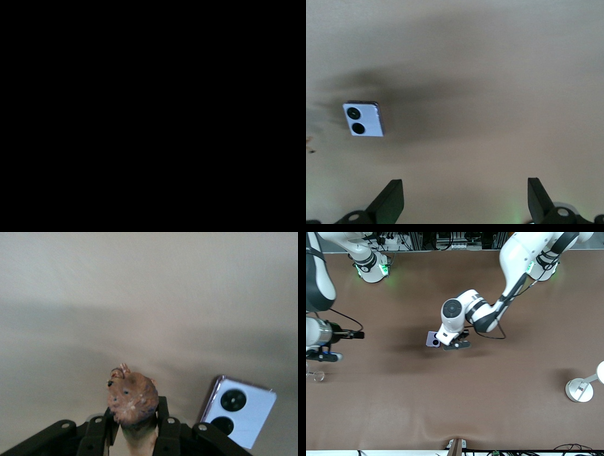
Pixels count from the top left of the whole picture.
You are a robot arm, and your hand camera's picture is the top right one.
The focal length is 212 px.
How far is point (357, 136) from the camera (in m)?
0.517
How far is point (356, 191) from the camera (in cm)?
61.3
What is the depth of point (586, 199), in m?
0.574
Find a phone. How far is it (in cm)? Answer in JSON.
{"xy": [364, 119], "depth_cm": 47.5}
